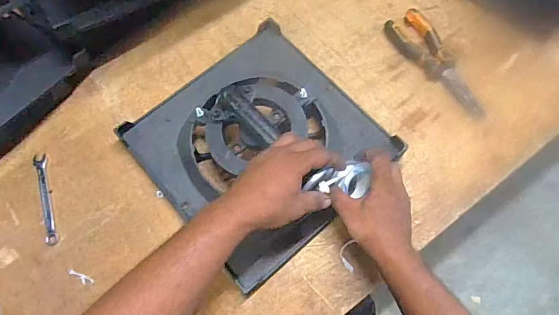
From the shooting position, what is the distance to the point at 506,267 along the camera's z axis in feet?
4.432

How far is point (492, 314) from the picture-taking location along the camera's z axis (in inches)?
51.53

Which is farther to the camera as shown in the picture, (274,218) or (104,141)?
(104,141)

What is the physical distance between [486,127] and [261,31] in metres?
0.374

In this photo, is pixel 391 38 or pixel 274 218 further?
pixel 391 38

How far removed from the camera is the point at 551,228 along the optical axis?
4.547 ft

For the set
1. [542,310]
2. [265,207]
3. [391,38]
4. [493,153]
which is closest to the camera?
[265,207]

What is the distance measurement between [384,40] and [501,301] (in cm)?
109.0

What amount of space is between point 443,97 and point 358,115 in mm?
143

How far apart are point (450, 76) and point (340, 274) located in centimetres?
34.3

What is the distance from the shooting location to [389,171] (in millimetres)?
490

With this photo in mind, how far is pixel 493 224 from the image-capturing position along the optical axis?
1.375 metres

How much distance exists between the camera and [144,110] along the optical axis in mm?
628

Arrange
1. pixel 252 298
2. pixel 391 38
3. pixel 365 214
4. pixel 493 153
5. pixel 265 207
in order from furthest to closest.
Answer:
pixel 391 38
pixel 493 153
pixel 252 298
pixel 365 214
pixel 265 207

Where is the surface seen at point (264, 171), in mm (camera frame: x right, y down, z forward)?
(-16, 14, 433)

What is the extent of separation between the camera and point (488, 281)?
134.2 centimetres

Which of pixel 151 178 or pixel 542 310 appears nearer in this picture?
pixel 151 178

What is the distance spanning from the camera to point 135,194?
584 mm

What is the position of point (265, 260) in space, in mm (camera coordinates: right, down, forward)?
(-19, 138, 542)

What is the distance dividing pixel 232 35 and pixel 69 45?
24.5cm

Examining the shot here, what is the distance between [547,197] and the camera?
1.407 m

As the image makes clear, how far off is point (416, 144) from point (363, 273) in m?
0.206

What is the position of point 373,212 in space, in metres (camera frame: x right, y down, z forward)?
(0.109, 0.063, 0.471)
